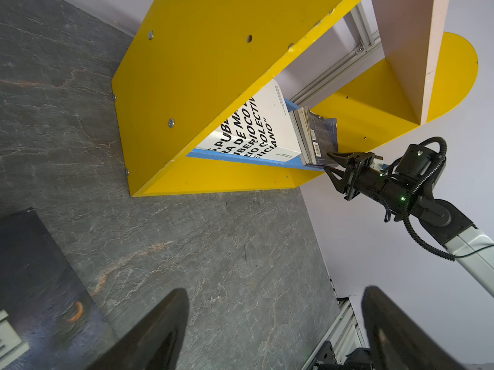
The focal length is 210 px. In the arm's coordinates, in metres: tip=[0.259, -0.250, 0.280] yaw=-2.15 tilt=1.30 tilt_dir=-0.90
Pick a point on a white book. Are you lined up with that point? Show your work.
White book: pixel (256, 134)
Where the gripper would land, going straight down: (90, 341)
Error right in the image ≈ 0.054 m
Error up in the image ≈ 0.223 m
Image right, in the arm's axes = (cos(yaw), sin(yaw)) = (cos(-2.15), sin(-2.15)) = (-0.547, -0.837)
Image up, in the arm's axes = (-sin(yaw), cos(yaw)) = (0.837, -0.547)
Move = error right × image right + error up × image up = 0.054 × (-0.547, -0.837) + 0.223 × (0.837, -0.547) = (0.157, -0.167) m
Target = tip + move = (0.259, -0.250) + (0.157, -0.167) = (0.416, -0.417) m
Distance to move = √(0.157² + (-0.167)²) = 0.229 m
Lined up (within 0.02 m)? 0.229 ≥ 0.02, so no
